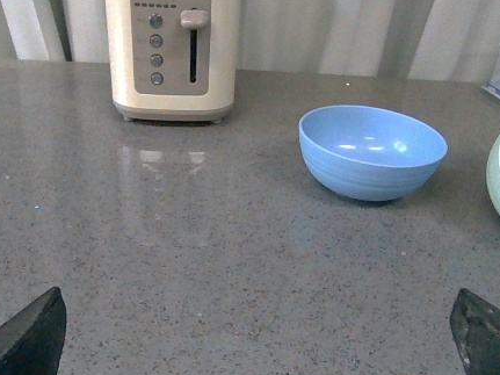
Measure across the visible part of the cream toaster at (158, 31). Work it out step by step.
Real size ≈ 14.2 cm
Opposite edges: (108, 30), (237, 33)
Apparent size = √((237 − 108)² + (33 − 30)²) = 129 px
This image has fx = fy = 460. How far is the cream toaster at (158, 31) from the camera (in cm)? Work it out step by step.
Depth = focal length × real size ÷ apparent size = 460 × 14.2 ÷ 129 = 50.6 cm
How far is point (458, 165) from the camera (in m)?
0.504
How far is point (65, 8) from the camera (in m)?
0.749
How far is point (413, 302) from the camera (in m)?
0.324
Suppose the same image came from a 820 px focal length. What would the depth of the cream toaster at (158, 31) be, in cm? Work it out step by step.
Depth = focal length × real size ÷ apparent size = 820 × 14.2 ÷ 129 = 90.3 cm
